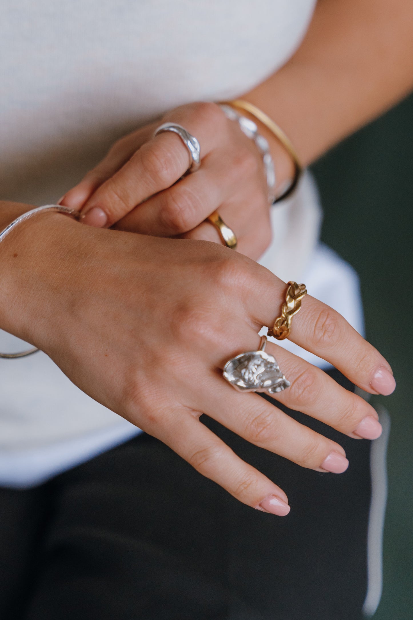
Question: What's your best estimate of how long the gold plaited ring at <288, 310> is? No need to be exact.
Answer: Approximately 1 inch.

Question: Does the silver textured ring at <255, 372> have a width larger than 0.4 inches?
Answer: Yes.

Question: The gold bangle bracelet at <277, 135> is how far from the camera? No need to be exact.
Answer: Approximately 13 inches.

